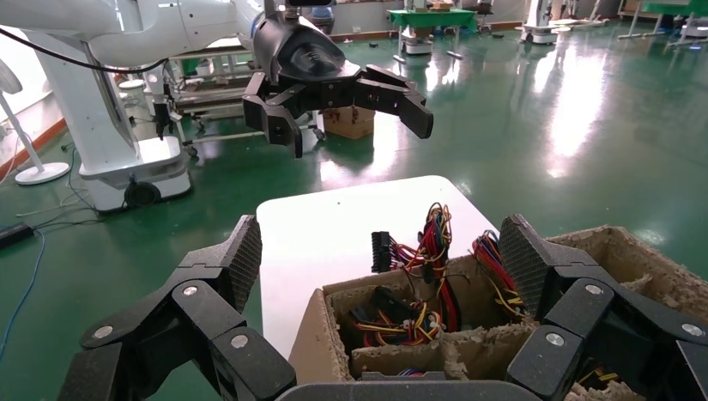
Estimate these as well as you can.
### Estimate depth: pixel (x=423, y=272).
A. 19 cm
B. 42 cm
B.

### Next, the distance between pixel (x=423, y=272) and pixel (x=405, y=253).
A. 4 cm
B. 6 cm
A.

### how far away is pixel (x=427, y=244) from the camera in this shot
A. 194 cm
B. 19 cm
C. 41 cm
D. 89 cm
C.

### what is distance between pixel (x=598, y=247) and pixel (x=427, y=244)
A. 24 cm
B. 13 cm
A.

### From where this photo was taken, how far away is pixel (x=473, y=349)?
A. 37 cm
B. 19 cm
A.

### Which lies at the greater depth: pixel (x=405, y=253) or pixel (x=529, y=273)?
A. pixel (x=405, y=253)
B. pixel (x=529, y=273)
A.

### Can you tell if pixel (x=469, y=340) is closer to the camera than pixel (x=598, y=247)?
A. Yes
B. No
A.

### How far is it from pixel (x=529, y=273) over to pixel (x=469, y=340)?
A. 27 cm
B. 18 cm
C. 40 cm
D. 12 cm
A.

